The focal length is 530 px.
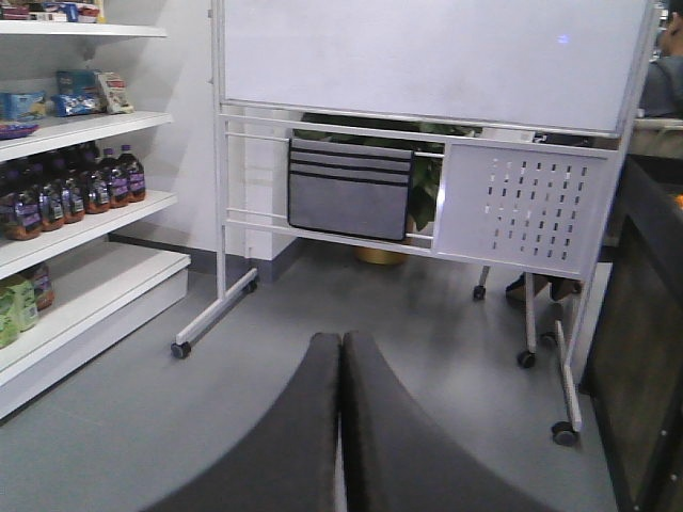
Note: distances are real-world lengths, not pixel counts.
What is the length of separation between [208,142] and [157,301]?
667 millimetres

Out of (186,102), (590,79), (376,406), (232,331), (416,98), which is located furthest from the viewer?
(186,102)

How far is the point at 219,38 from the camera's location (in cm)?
163.0

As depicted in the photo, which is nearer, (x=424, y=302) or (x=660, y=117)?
(x=660, y=117)

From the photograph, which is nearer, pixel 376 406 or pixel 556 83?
pixel 376 406

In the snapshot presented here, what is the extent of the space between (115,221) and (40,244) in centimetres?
26.7

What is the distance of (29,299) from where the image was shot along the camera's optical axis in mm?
1546

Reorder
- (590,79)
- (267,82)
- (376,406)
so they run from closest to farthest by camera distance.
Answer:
(376,406)
(590,79)
(267,82)

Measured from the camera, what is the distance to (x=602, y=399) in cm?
146.7

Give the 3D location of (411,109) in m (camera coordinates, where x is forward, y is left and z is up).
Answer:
(1.536, -0.212, 0.381)

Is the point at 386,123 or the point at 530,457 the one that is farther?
the point at 386,123

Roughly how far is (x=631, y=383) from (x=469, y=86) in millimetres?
860

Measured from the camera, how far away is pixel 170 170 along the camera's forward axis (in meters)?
2.259

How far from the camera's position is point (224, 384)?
1.649m

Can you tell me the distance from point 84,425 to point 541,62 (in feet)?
5.134

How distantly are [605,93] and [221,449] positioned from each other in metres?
1.369

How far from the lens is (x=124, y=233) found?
243.4 centimetres

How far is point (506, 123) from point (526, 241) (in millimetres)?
356

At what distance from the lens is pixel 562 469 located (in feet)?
4.514

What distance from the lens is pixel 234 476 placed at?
0.065 meters

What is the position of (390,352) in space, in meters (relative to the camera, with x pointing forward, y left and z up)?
(1.856, -0.181, -0.395)

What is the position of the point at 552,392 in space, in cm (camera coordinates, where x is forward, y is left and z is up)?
(168.9, -67.9, -48.3)

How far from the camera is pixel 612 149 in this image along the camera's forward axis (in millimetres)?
1438
